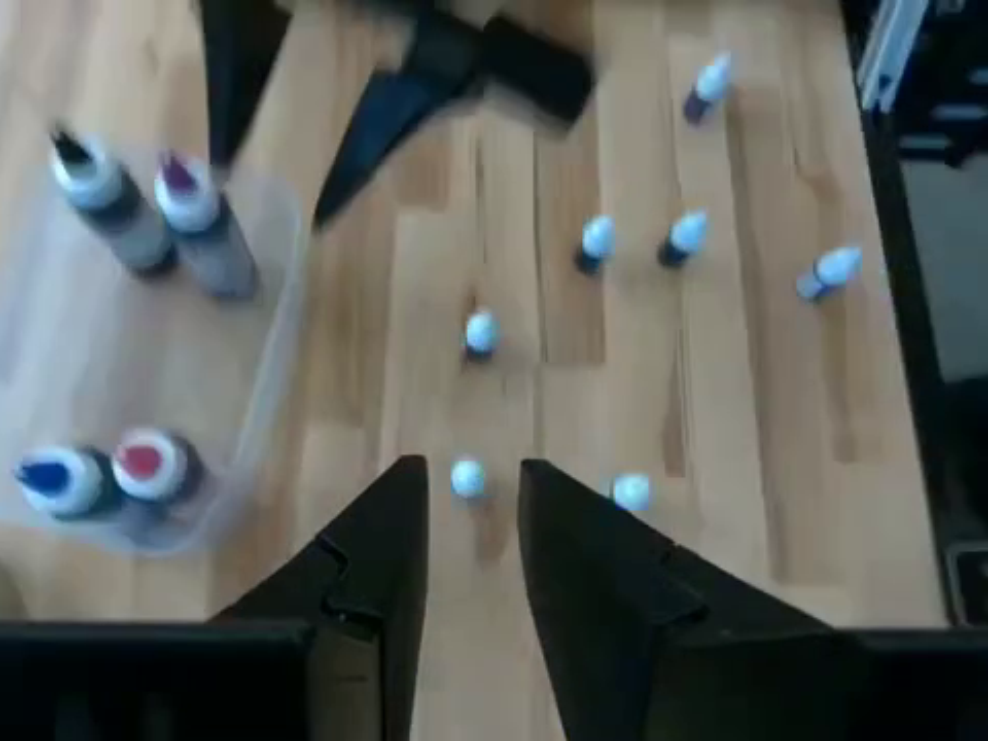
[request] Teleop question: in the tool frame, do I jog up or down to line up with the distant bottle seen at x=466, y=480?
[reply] down
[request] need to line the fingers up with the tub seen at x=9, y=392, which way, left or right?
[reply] left
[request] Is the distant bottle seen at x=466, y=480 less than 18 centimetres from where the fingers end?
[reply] no
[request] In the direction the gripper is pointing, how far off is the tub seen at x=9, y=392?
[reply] ~0.266 metres
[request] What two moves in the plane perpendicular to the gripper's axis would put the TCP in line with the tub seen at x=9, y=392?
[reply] left 0.255 metres, down 0.086 metres
